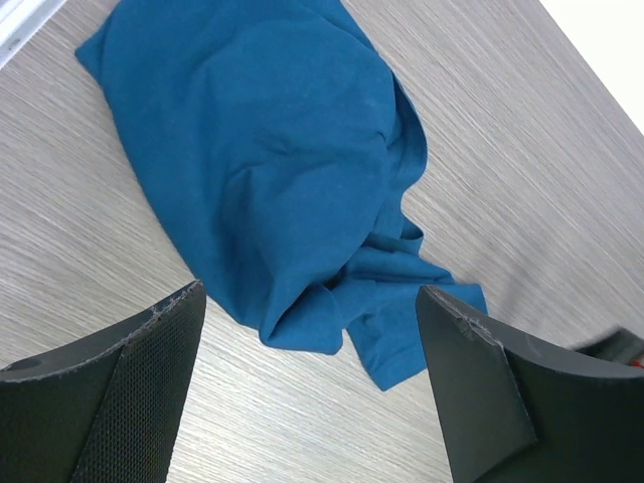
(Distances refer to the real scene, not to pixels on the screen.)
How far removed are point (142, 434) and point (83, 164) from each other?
27.4 cm

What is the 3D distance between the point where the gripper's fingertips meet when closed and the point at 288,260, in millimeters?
149

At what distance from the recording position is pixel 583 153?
1.753 ft

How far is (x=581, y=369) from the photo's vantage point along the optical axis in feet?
0.224

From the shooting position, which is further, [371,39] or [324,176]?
[371,39]

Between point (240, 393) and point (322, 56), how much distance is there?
307 millimetres

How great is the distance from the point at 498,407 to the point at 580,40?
2.076 feet

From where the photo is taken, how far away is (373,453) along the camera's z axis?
15.75 inches

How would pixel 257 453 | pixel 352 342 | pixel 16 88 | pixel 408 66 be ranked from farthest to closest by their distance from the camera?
pixel 408 66
pixel 352 342
pixel 257 453
pixel 16 88

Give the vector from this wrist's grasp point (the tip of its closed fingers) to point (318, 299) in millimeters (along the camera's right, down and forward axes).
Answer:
(0, 24, 149)

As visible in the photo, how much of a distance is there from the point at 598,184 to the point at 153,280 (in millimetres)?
580

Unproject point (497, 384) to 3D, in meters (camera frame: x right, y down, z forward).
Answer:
(0.038, 0.031, 0.086)

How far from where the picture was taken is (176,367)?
4.60 inches

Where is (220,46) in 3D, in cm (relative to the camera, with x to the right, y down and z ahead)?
(-8.4, -16.2, 32.3)

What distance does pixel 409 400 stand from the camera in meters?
0.418

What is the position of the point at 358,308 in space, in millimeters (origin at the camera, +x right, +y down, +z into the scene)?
(30, 55, 335)

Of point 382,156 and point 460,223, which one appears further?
point 460,223

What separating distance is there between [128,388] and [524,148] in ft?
1.714

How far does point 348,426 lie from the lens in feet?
1.278

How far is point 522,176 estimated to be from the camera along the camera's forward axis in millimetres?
488

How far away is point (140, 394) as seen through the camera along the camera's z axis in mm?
93

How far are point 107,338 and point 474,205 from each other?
43.5cm

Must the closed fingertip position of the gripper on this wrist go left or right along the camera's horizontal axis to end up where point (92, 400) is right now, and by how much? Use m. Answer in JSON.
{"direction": "left", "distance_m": 0.040}

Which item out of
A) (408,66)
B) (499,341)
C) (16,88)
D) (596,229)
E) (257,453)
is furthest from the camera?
(596,229)

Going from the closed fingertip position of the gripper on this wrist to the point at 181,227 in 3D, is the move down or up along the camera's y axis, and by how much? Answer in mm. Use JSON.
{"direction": "up", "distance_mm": 31}

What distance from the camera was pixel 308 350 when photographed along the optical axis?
288mm

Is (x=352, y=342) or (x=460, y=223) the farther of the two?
(x=460, y=223)
